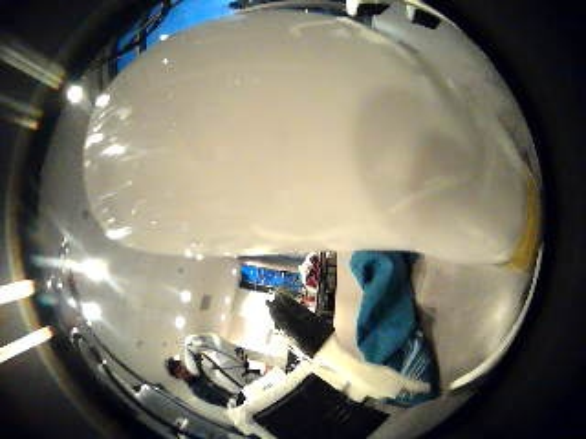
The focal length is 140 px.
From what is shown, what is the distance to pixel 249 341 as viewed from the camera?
434.4cm

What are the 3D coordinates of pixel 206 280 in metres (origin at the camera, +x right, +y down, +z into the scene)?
(-3.070, 2.297, 4.195)

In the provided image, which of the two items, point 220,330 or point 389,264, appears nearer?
point 389,264

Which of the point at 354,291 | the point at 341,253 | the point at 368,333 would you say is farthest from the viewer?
the point at 341,253

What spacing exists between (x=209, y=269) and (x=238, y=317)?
2.686m

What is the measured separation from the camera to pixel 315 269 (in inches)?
69.61

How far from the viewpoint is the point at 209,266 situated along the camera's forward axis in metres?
4.466

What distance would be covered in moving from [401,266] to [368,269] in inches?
2.43

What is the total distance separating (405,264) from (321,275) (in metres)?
1.566

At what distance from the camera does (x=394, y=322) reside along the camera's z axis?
0.158m

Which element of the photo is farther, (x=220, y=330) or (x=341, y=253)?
(x=220, y=330)

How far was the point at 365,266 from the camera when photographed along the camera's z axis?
23.1 cm

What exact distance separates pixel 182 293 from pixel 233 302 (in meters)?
3.087

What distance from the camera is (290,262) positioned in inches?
245.08

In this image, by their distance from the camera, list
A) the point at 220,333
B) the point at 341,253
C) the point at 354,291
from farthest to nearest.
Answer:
1. the point at 220,333
2. the point at 341,253
3. the point at 354,291

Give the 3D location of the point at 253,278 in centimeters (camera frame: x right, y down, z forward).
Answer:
(-189.2, 309.4, 640.5)

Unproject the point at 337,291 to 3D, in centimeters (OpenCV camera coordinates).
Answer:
(25.4, 41.5, 68.7)

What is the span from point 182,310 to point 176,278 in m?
1.044

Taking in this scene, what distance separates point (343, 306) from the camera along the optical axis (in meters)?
0.542

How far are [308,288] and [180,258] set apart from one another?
3758 mm

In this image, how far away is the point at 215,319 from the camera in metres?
4.264

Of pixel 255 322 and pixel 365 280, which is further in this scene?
pixel 255 322

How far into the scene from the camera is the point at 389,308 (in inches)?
7.38
